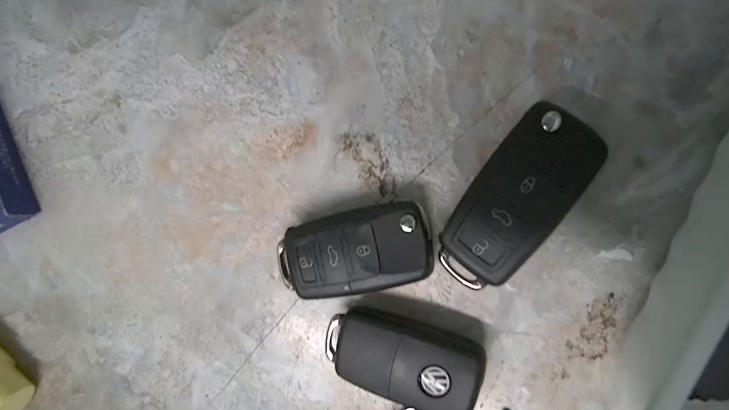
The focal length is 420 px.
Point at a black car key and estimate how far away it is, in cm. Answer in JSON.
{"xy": [552, 155], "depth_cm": 15.4}
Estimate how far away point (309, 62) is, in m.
0.189
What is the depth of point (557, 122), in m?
0.153
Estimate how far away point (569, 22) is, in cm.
16.2
